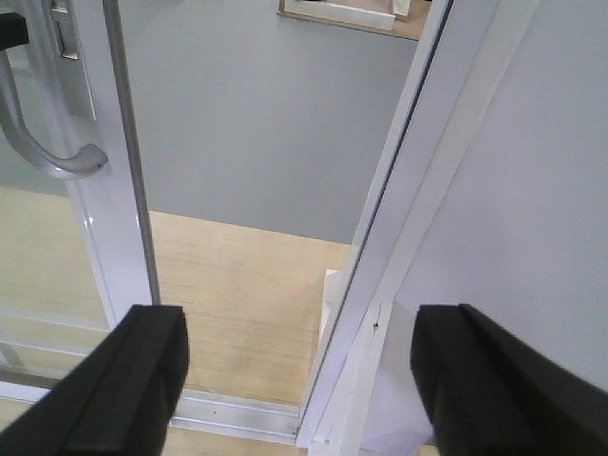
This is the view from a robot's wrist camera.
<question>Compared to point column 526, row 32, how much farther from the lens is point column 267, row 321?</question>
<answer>Approximately 2.8ft</answer>
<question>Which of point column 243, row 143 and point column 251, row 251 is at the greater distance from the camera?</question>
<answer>Point column 243, row 143</answer>
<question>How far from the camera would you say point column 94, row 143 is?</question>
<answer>Approximately 1.6ft</answer>
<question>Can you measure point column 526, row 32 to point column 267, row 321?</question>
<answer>Approximately 3.3ft</answer>
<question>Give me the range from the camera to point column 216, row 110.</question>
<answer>Approximately 6.2ft</answer>
